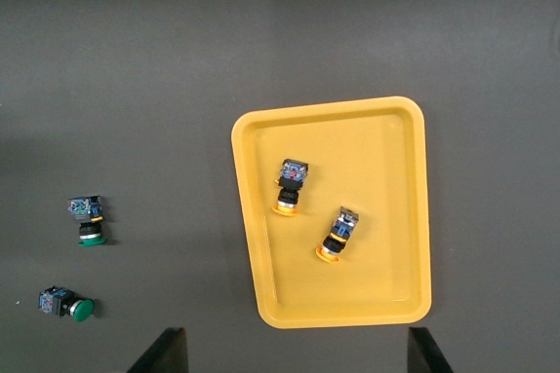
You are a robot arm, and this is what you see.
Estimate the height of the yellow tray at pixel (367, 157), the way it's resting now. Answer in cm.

Around 2.9 cm.

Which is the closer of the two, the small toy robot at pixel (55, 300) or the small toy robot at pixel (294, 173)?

The small toy robot at pixel (294, 173).

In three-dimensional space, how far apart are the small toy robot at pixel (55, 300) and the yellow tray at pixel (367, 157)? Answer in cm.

Around 56.9 cm.

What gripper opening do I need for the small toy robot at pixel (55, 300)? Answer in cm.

Around 4.3 cm.

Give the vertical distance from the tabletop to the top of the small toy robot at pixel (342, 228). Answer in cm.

Around 3.4 cm.

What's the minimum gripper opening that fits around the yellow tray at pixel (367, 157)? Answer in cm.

Around 26.4 cm.

